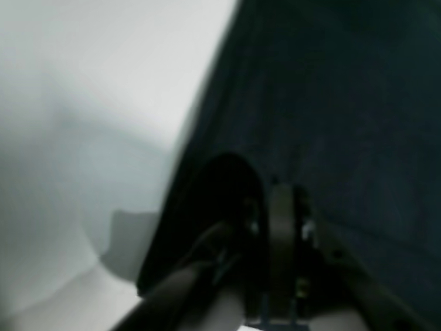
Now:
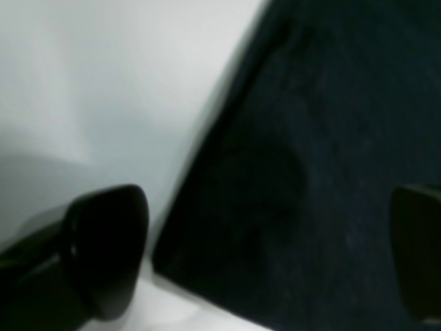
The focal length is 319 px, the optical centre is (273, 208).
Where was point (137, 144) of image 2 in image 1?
[122, 162]
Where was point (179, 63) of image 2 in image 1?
[148, 95]
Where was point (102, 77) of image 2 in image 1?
[90, 115]
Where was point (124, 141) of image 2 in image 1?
[112, 161]
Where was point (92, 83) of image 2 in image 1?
[83, 120]
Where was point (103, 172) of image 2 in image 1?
[99, 187]
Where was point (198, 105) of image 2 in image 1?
[167, 126]
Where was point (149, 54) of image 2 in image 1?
[123, 91]
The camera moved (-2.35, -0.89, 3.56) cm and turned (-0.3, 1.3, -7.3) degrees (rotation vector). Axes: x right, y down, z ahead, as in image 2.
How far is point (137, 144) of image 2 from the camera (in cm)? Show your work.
In image 1: (122, 162)
Lens distortion: small
Corrected for the turn = (122, 162) rotated by (0.3, -1.3, 7.3) degrees = (120, 140)
Disparity in x = 120 − 137 = -17 px
Pixels from centre = 120 − 273 = -153 px
Depth = (focal length × move right − pixels from centre × move ahead) / disparity = (319 × (-2.35) − (-153) × 3.56) / (-17) = (-749.65 − (-544.68)) / (-17) = -204.97 / (-17) = 12.1 cm
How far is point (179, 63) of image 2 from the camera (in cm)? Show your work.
In image 1: (148, 95)
Lens distortion: small
Corrected for the turn = (148, 95) rotated by (0.3, -1.3, 7.3) degrees = (155, 77)
Disparity in x = 155 − 179 = -24 px
Pixels from centre = 155 − 273 = -118 px
Depth = (focal length × move right − pixels from centre × move ahead) / disparity = (319 × (-2.35) − (-118) × 3.56) / (-24) = (-749.65 − (-420.08)) / (-24) = -329.57 / (-24) = 13.7 cm
